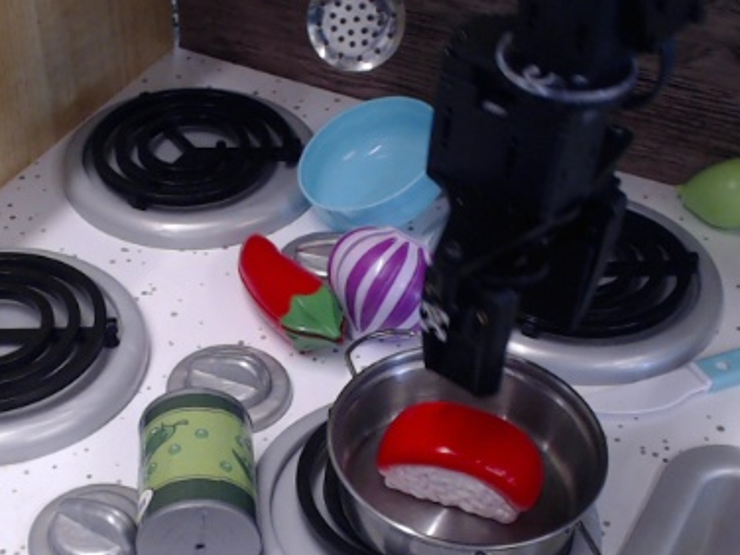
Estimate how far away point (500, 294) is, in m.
0.367
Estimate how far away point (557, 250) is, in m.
0.424
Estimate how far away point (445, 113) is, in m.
0.371
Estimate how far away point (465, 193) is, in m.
0.376
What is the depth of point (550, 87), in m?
0.336
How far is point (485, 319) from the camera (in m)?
0.369
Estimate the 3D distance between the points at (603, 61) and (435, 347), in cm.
11.0
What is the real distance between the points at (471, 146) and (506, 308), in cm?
5.1
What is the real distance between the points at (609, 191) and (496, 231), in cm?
6.4
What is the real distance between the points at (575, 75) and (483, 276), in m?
0.065
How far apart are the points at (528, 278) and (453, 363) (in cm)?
5.9
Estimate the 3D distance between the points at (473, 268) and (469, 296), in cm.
0.9
